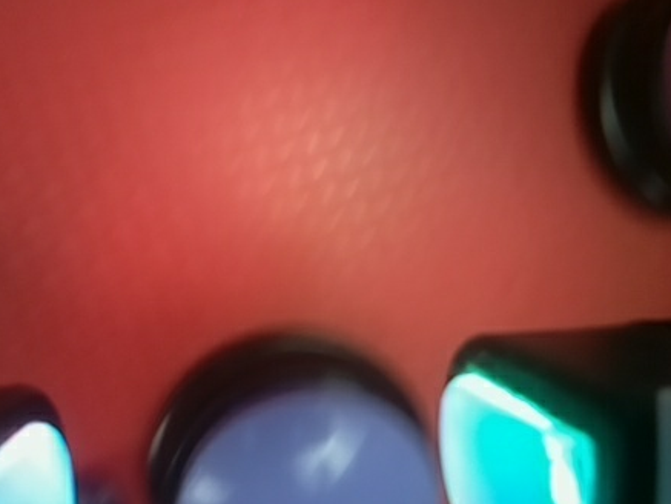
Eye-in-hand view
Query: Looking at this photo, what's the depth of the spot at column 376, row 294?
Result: It's about 165 millimeters away.
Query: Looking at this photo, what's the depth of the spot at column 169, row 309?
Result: It's about 147 millimeters away.
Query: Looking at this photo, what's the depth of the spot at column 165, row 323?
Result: It's about 147 millimeters away.
